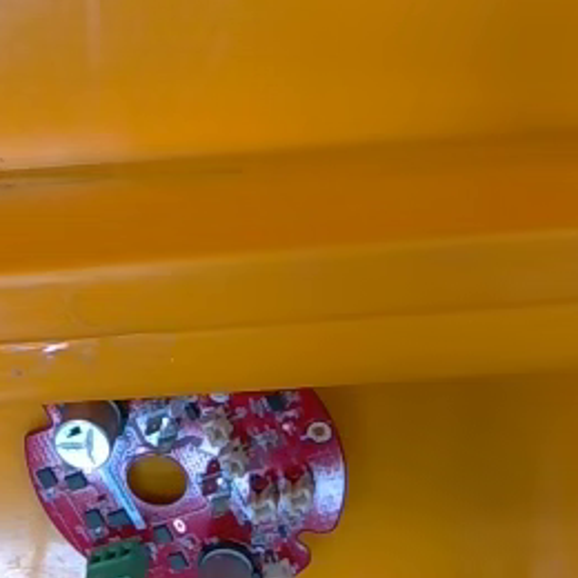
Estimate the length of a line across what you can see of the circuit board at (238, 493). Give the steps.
Actual size: about 8.8 cm
Endpoints: (45, 510), (345, 485)
Size in pixels = sqrt((345 - 45)^2 + (510 - 485)^2) = 301 px
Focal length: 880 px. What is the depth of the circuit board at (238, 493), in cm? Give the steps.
Depth = focal length * actual size / size in pixels = 880 * 8.8 / 301 = 25.7 cm
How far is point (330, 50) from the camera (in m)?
0.220
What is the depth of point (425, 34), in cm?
21.9
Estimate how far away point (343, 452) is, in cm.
24.1
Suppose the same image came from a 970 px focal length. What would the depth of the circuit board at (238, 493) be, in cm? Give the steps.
Depth = focal length * actual size / size in pixels = 970 * 8.8 / 301 = 28.4 cm
